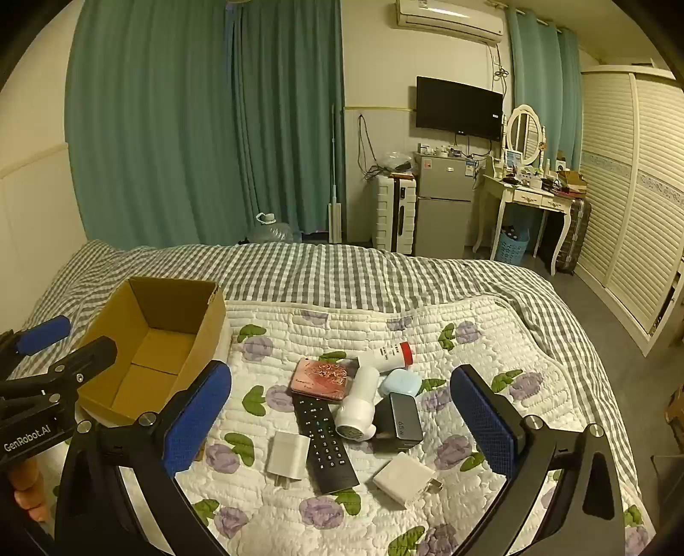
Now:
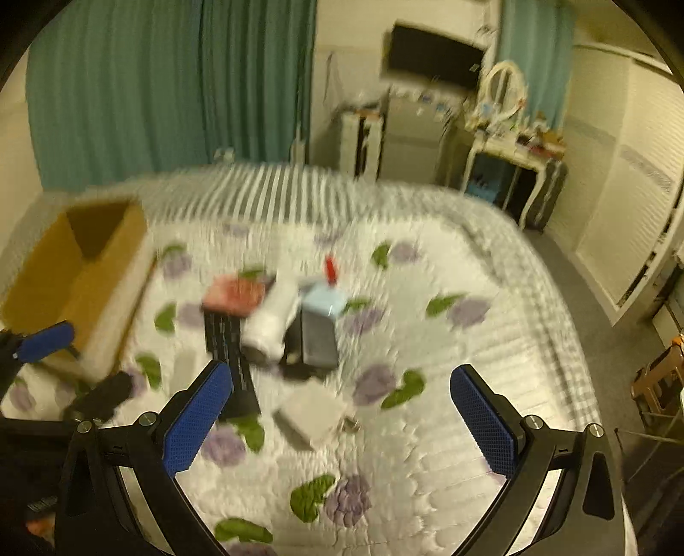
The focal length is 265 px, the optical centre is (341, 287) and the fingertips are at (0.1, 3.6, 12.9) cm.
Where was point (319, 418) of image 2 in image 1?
[411, 482]
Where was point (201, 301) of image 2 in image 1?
[288, 386]
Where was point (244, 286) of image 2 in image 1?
[328, 371]
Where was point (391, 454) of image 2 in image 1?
[472, 504]
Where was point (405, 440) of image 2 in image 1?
[482, 493]
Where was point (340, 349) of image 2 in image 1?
[421, 424]
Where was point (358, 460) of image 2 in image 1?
[443, 512]
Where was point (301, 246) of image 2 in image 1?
[377, 331]
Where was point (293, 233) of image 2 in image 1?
[368, 318]
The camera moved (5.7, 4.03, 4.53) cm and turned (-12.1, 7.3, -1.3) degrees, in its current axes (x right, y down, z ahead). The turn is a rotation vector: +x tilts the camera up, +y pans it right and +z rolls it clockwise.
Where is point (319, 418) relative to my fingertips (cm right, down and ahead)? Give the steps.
Match in image 1: (411, 482)
Lens distortion: too large to triangulate
Depth by eye ≈ 20.9 cm
Right of the camera ≈ -1.9 cm
Down from the camera ≈ 11.3 cm
Offset = (right, down, depth) − fingertips = (-1.9, 11.3, 20.9) − (0.1, 3.6, 12.9) = (-2.0, 7.7, 8.0) cm
Would the fingertips close on that exact spot? no
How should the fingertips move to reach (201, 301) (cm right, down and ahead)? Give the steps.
Match in image 1: (288, 386)
Lens distortion: too large to triangulate
Depth by eye ≈ 30.3 cm
Right of the camera ≈ -17.8 cm
Down from the camera ≈ 1.8 cm
Offset = (right, down, depth) − fingertips = (-17.8, 1.8, 30.3) − (0.1, 3.6, 12.9) = (-17.9, -1.8, 17.4) cm
Would the fingertips close on that exact spot? no
